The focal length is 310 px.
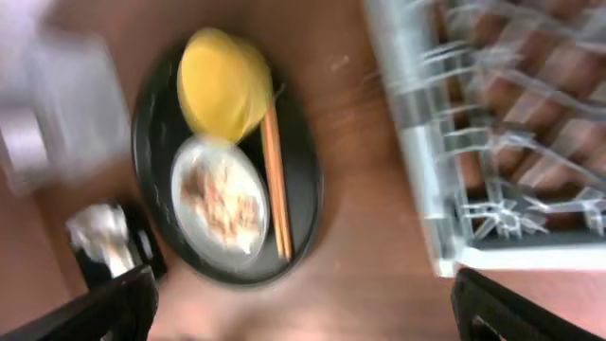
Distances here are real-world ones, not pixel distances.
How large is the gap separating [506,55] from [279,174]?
0.845ft

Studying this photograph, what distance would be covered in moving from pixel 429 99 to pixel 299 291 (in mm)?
316

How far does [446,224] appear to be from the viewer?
216 mm

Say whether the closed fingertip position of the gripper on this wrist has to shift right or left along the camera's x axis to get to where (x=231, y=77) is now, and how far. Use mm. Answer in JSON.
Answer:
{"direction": "left", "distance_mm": 75}

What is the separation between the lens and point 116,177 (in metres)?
0.600

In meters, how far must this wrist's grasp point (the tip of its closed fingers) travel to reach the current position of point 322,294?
0.331

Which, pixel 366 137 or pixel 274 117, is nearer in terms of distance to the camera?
pixel 366 137

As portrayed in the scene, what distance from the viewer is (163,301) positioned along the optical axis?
0.608 metres

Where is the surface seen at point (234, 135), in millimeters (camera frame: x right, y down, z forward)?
(-78, -40, 366)

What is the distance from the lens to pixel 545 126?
0.809 feet

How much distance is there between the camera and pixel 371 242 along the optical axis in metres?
0.349

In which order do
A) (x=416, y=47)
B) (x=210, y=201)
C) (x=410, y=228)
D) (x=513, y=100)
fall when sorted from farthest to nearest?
(x=210, y=201)
(x=410, y=228)
(x=513, y=100)
(x=416, y=47)

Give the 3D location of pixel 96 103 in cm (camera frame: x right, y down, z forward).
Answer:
(-38.9, -12.5, 58.1)

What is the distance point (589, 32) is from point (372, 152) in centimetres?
18.8

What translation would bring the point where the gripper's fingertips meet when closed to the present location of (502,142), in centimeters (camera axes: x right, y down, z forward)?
(17.3, -5.8, 16.7)

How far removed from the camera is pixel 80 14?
1.834ft

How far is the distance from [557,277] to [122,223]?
626 millimetres

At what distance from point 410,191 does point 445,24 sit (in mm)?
158

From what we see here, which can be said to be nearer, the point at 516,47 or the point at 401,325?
the point at 516,47

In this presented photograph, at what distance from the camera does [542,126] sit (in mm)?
247

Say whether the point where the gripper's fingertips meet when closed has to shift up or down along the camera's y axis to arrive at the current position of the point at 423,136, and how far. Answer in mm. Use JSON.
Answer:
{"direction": "up", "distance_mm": 57}

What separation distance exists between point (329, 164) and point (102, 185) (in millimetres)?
526

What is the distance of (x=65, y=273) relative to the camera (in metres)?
0.831

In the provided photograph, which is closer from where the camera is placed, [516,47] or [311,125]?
[516,47]

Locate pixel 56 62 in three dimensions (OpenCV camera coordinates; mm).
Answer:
(-491, -214, 612)

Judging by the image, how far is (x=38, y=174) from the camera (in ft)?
2.585

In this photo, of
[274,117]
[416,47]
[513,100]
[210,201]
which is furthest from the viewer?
[210,201]
